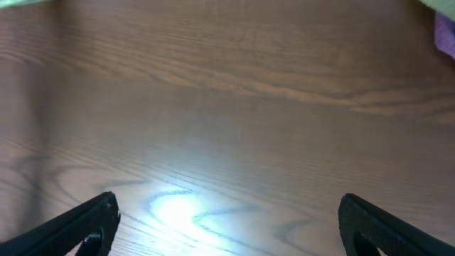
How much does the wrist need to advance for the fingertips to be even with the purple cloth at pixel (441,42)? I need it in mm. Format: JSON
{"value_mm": 283}
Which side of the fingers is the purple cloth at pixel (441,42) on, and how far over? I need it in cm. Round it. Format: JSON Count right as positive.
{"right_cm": 31}
